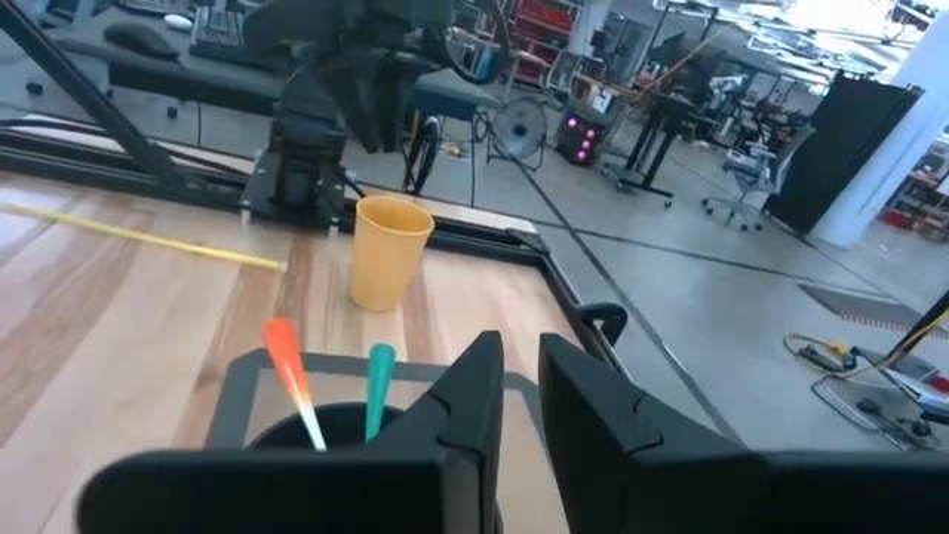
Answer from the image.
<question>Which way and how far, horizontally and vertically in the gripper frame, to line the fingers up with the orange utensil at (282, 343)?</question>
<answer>0.13 meters left, 0.09 meters down</answer>
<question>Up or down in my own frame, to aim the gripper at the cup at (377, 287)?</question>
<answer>down</answer>
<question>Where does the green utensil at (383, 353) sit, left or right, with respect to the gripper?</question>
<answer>left</answer>
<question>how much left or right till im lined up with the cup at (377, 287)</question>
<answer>0.11 meters left</answer>
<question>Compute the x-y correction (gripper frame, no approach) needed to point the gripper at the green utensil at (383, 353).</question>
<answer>0.07 meters left, 0.11 meters down</answer>
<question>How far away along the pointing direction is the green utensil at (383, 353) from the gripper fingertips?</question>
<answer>0.18 meters</answer>
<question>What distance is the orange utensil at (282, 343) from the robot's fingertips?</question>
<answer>0.22 meters</answer>
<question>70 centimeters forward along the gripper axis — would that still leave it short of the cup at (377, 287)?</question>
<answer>nope</answer>
